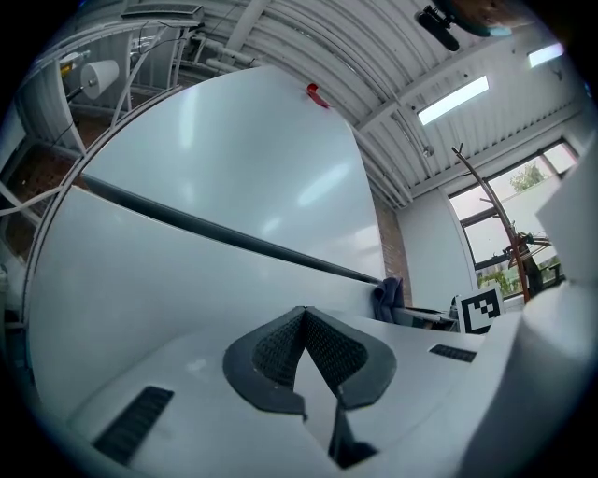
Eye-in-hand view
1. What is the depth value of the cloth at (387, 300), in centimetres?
Its depth is about 22.6 cm.
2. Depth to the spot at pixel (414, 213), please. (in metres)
I'd estimate 2.543 m.
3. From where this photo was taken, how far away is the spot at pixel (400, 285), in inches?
I'd estimate 9.3 in.
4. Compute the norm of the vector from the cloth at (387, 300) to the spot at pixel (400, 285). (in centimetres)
Close to 4.2 cm.
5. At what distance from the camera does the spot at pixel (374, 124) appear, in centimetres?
It's 147.3 cm away.
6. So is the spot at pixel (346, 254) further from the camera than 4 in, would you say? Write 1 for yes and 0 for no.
1
